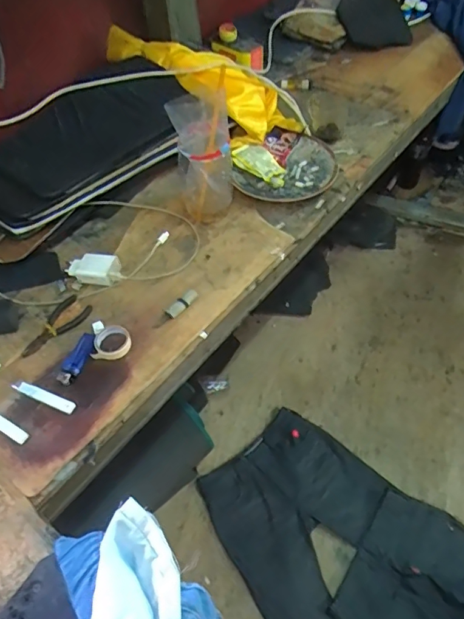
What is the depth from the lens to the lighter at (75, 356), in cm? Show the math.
Edge pixels: (91, 333), (61, 383)
True span across the view ≈ 8.1 cm
Span in pixels = √((91 - 61)² + (383 - 333)²) = 58 px
Focal length ≈ 460 px
Distance = focal length · true span / span in pixels = 460 · 8.1 / 58 = 64.2 cm
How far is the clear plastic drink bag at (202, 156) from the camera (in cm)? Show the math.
Edge pixels: (190, 95), (210, 222)
True span across the view ≈ 21.0 cm
Span in pixels = √((210 - 190)² + (222 - 95)²) = 129 px
Distance = focal length · true span / span in pixels = 460 · 21.0 / 129 = 74.9 cm
